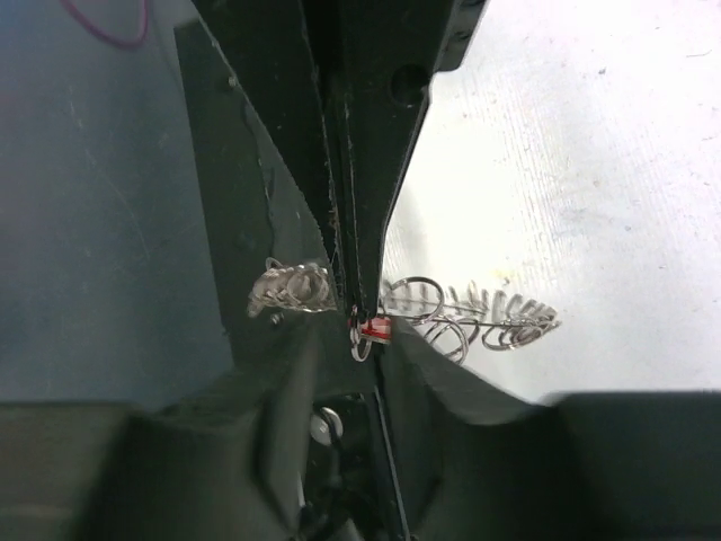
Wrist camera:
Input: How far from the camera would you say the surface at 587,136 is?
Output: About 14.1 in from the camera.
Input: Less than 20 in between the lens and the surface at 588,204? Reply YES or NO.
Output: YES
Input: Check whether the distance from the camera to the surface at 301,64 exceeds 5 in. Reply YES or NO.
Output: NO
Input: So how far away from us is the surface at 199,200 in this picture?
Output: Roughly 17.5 in from the viewpoint.
